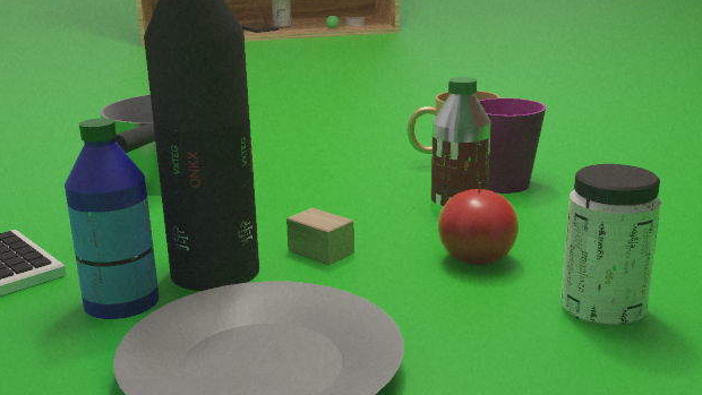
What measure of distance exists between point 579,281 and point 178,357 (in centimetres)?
33.1

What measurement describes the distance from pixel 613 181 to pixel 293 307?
0.280 m

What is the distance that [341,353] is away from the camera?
0.632m

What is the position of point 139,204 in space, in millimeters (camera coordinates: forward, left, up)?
(684, 182, -6)

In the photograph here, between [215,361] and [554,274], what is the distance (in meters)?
0.337

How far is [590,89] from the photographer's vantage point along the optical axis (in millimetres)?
1490

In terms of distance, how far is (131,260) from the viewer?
0.688 meters

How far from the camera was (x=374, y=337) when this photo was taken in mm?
635

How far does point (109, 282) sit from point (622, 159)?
2.355ft

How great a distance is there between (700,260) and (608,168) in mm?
190

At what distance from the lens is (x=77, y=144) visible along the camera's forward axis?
4.046 feet

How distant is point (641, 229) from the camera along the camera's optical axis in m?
0.641

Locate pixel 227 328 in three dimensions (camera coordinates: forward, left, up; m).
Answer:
(0.671, 0.105, -0.111)

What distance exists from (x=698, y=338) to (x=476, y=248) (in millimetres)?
201

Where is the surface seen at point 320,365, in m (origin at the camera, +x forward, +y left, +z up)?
(0.617, 0.023, -0.129)

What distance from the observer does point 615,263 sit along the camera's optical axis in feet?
2.131

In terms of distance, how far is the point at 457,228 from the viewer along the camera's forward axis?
2.498 ft

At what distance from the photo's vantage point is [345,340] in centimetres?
64.6
